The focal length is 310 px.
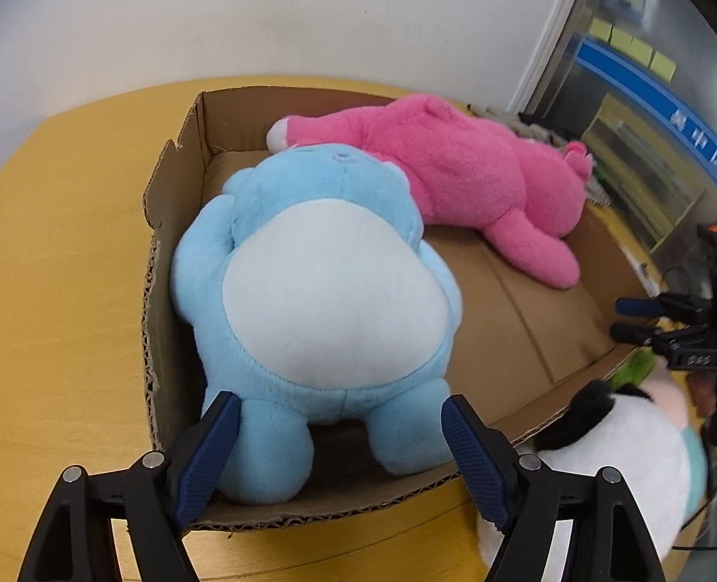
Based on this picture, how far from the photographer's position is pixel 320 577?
0.384 feet

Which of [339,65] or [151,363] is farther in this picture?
[339,65]

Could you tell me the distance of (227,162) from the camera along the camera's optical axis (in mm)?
292

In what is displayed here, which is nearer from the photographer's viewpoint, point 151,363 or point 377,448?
point 151,363

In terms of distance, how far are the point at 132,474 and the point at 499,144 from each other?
34.8 cm

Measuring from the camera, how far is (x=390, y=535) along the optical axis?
0.463 feet

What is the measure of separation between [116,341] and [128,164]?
247 mm

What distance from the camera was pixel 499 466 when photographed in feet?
0.227

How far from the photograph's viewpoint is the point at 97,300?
17.9cm

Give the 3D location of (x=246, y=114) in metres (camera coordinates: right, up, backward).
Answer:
(-0.113, 0.188, -0.274)

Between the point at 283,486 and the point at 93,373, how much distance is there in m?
0.159

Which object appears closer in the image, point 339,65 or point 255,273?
point 255,273

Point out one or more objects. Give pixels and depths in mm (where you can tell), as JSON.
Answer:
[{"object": "blue plush toy", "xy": [321, 298], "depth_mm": 112}, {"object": "yellow table", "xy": [41, 318]}, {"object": "large pink plush bear", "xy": [473, 176], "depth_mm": 241}, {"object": "shallow cardboard box", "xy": [539, 328], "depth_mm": 265}]

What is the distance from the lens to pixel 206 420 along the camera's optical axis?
8.8 cm

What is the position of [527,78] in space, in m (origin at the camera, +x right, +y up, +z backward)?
(0.543, 0.684, -0.713)

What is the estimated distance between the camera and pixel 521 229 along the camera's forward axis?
0.277 meters

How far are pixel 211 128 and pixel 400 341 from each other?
297mm

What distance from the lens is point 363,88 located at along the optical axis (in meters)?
0.609
